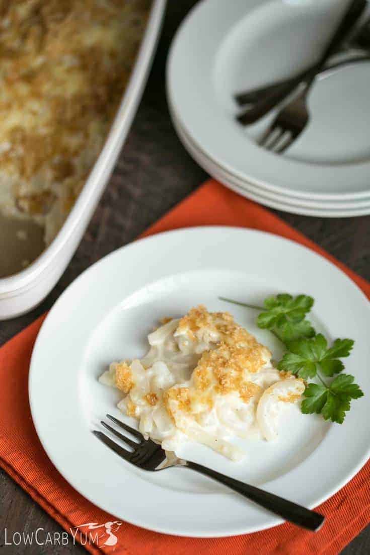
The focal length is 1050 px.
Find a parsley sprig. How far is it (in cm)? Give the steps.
Pixel: (309, 355)
Endpoints: (271, 296), (345, 415)
Size in the image = sqrt((345 - 271)^2 + (415 - 296)^2) = 140 px
Actual size ≈ 8.6 cm
Depth = focal length * actual size / size in the image = 1050 * 8.6 / 140 = 64.5 cm
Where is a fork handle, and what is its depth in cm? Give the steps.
Pixel: (266, 499)
Endpoints: (187, 462), (321, 525)
Size in the image = sqrt((321 - 187)^2 + (525 - 462)^2) = 148 px
Actual size ≈ 8.2 cm
Depth = focal length * actual size / size in the image = 1050 * 8.2 / 148 = 58.2 cm
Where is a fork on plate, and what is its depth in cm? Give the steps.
Pixel: (169, 459)
Endpoints: (94, 429), (321, 524)
Size in the image = sqrt((321 - 94)^2 + (524 - 429)^2) = 246 px
Actual size ≈ 14.1 cm
Depth = focal length * actual size / size in the image = 1050 * 14.1 / 246 = 60.2 cm
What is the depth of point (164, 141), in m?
0.837
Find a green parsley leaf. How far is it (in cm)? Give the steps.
Pixel: (315, 357)
Endpoints: (278, 364), (350, 350)
Size in the image = sqrt((350 - 278)^2 + (364 - 350)^2) = 73 px
Actual size ≈ 4.5 cm
Depth = focal length * actual size / size in the image = 1050 * 4.5 / 73 = 64.7 cm
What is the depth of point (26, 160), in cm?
78.8
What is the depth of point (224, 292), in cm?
70.8
